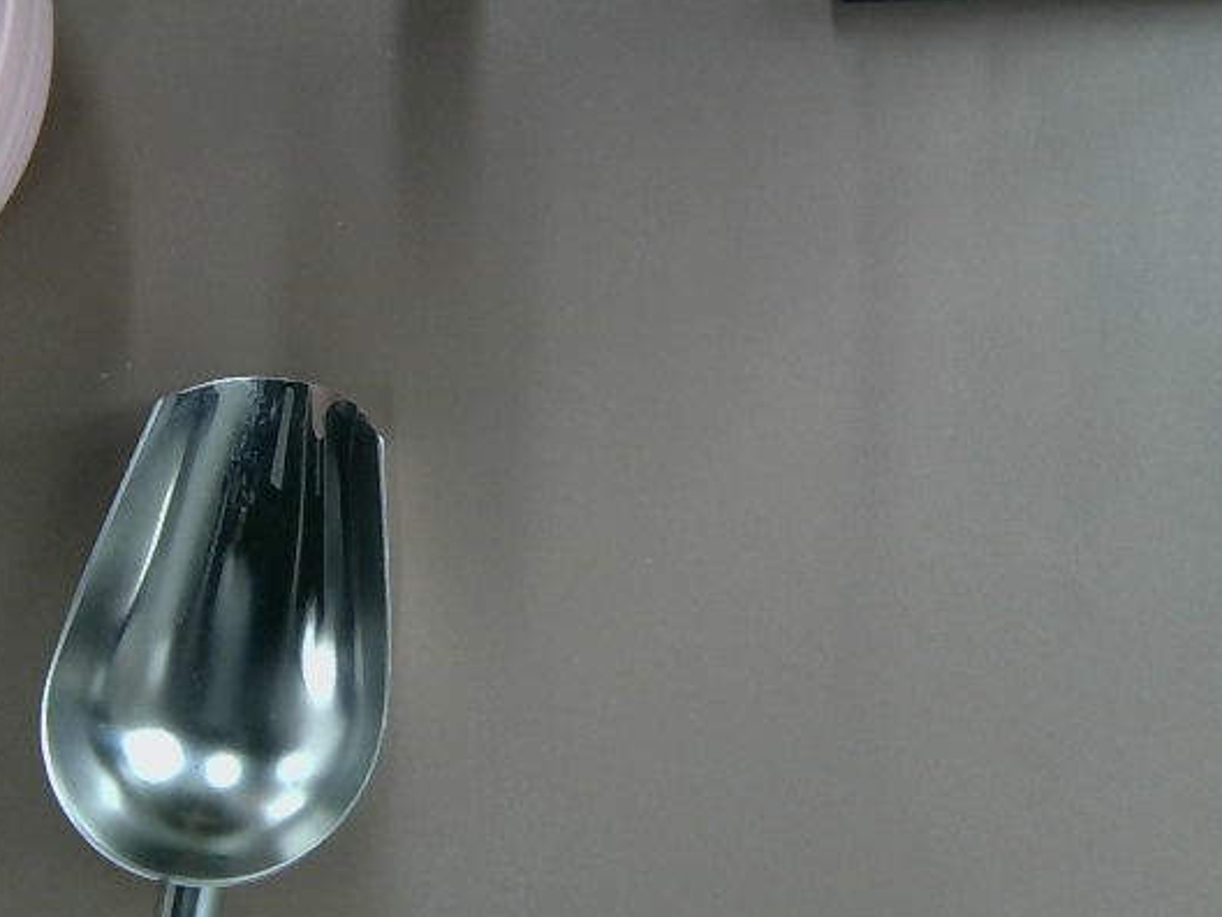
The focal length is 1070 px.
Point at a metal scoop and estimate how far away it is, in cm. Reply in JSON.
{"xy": [214, 698], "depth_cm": 32.0}
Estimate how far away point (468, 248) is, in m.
0.35
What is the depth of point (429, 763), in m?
0.35
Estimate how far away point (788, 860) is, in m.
0.36
